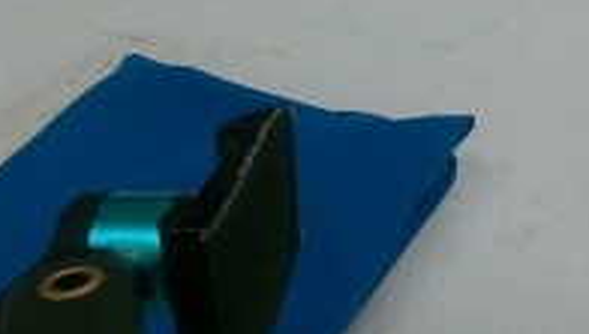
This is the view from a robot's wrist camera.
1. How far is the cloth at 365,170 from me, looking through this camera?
Around 225 millimetres.
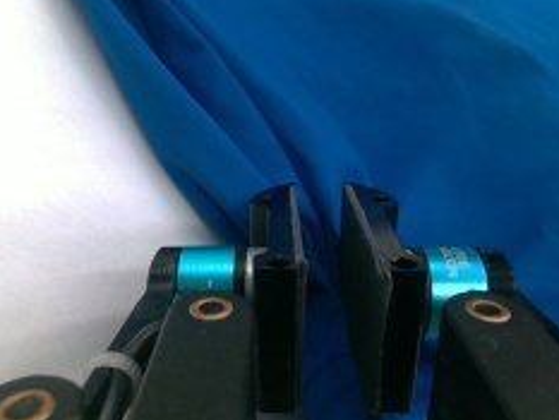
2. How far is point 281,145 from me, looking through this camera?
Around 127 millimetres.
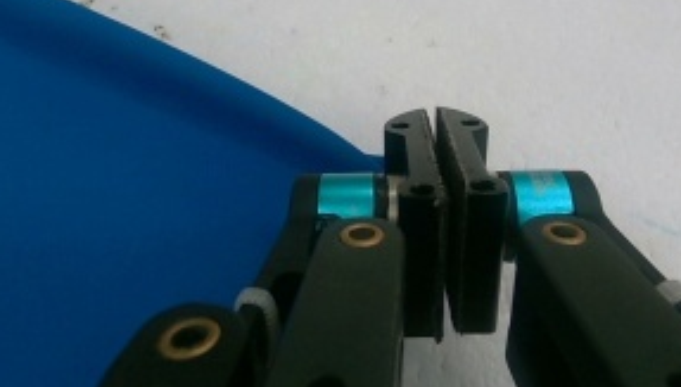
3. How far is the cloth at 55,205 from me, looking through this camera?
Around 130 millimetres.
